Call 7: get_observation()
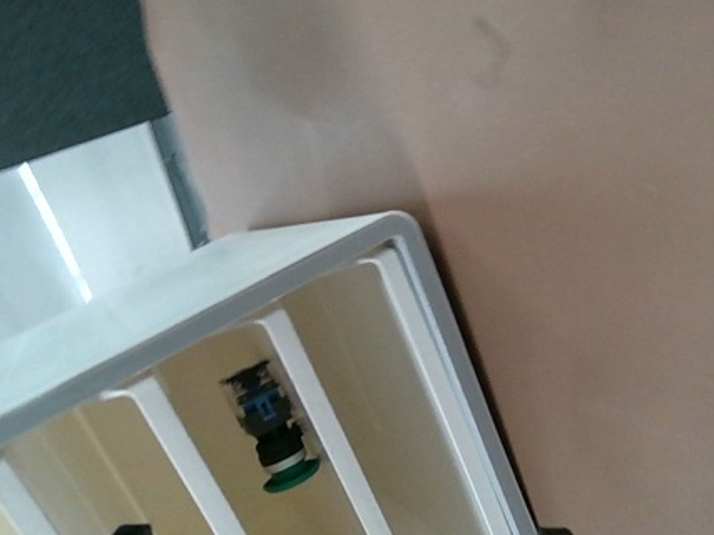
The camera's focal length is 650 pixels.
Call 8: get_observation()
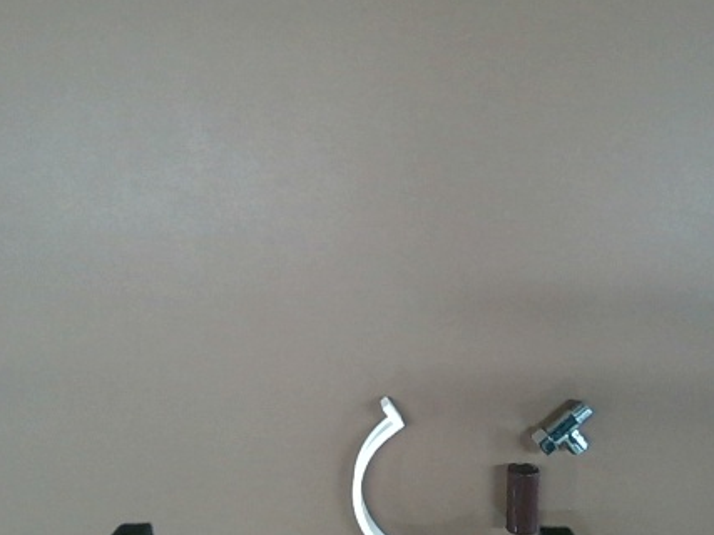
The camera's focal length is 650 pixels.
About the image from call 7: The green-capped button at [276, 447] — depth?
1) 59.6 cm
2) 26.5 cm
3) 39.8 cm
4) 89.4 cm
3
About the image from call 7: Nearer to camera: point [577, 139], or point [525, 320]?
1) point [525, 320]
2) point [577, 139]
2
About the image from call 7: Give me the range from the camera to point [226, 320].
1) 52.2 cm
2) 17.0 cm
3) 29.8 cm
3
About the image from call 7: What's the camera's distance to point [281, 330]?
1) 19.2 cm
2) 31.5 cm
2
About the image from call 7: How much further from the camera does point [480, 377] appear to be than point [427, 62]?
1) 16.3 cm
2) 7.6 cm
2
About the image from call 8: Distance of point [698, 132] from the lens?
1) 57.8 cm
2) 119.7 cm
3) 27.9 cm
1
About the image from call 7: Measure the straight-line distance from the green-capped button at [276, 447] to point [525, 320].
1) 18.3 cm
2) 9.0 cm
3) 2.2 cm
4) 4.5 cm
1
